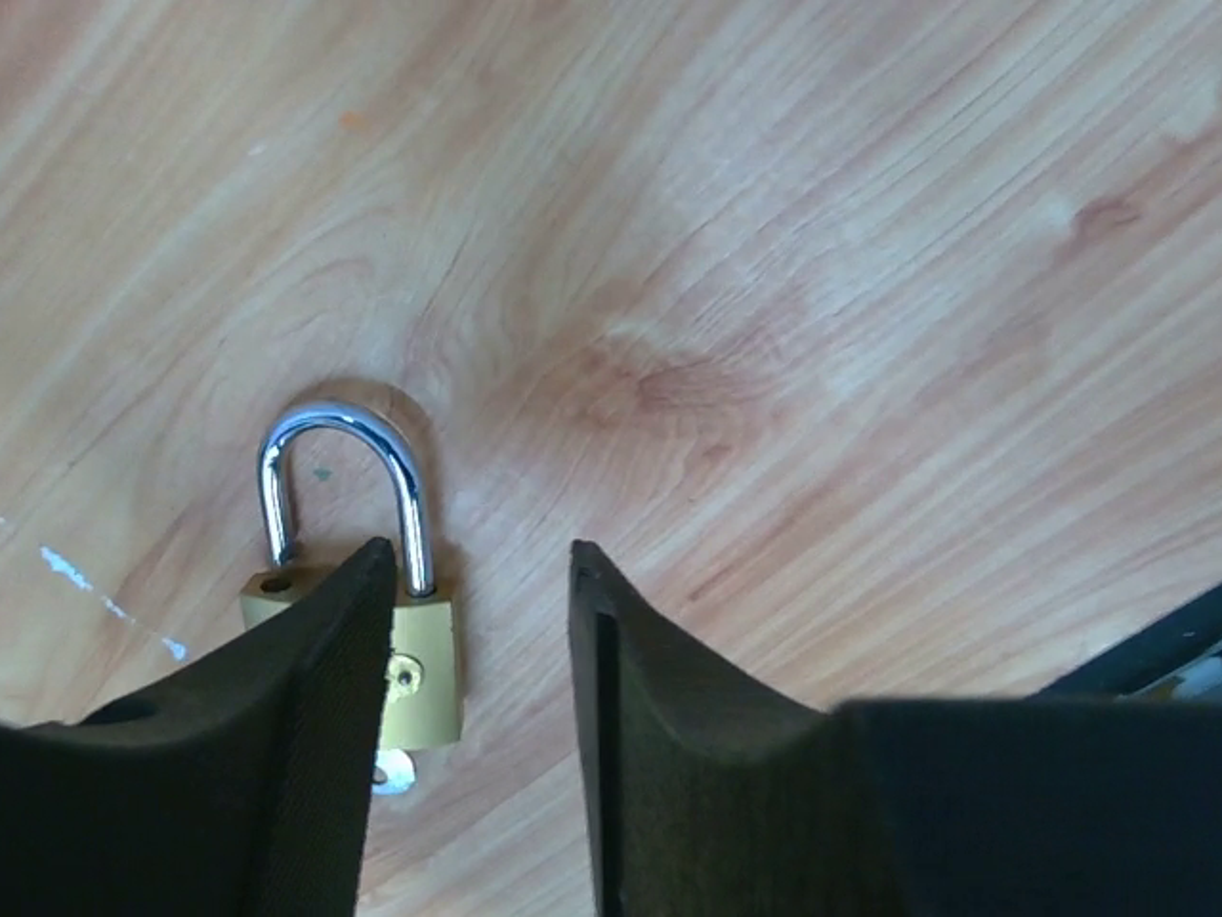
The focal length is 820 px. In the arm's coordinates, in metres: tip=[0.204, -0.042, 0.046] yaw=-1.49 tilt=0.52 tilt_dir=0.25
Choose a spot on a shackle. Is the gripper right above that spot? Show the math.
Shackle: at (325, 415)
Spot straight below the gripper: (505, 490)
Offset right in the picture ≈ -0.037 m
Offset up in the picture ≈ 0.018 m
Picture right, in the arm's axes = (cos(yaw), sin(yaw)) = (cos(-1.49), sin(-1.49)) = (0.081, -0.997)
Picture up, in the arm's axes = (-sin(yaw), cos(yaw)) = (0.997, 0.081)
Move = offset right · picture right + offset up · picture up = -0.037 · (0.081, -0.997) + 0.018 · (0.997, 0.081) = (0.015, 0.038) m
New position = tip + move = (0.204, -0.042) + (0.015, 0.038) = (0.219, -0.004) m
Length of the move = √(0.015² + 0.038²) = 0.041 m
Lined up (within 0.02 m)? 0.041 ≥ 0.02, so no
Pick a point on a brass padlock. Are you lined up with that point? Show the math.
Brass padlock: at (421, 725)
Spot straight below the gripper: (505, 490)
Offset right in the picture ≈ -0.017 m
Offset up in the picture ≈ -0.053 m
Picture right, in the arm's axes = (cos(yaw), sin(yaw)) = (cos(-1.49), sin(-1.49)) = (0.081, -0.997)
Picture up, in the arm's axes = (-sin(yaw), cos(yaw)) = (0.997, 0.081)
Move = offset right · picture right + offset up · picture up = -0.017 · (0.081, -0.997) + (-0.053) · (0.997, 0.081) = (-0.054, 0.013) m
New position = tip + move = (0.204, -0.042) + (-0.054, 0.013) = (0.150, -0.029) m
Length of the move = √((-0.054)² + 0.013²) = 0.056 m
Lined up (within 0.02 m)? 0.056 ≥ 0.02, so no
